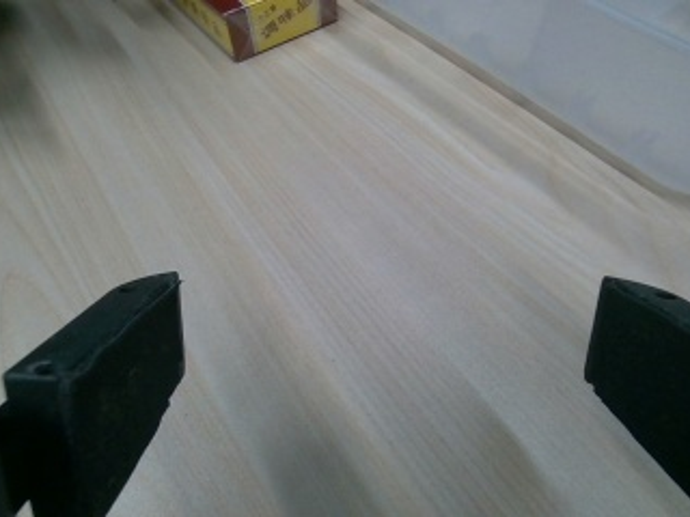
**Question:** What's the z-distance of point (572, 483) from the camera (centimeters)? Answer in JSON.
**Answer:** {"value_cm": 11.5}

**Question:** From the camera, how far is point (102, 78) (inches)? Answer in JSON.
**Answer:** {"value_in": 8.4}

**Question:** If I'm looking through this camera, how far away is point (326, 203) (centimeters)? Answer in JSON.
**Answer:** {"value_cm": 16.7}

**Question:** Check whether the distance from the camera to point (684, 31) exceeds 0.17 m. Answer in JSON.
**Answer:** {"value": true}

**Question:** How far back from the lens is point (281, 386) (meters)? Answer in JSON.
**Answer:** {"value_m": 0.130}

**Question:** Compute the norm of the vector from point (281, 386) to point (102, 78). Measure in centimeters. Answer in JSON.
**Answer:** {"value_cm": 17.4}

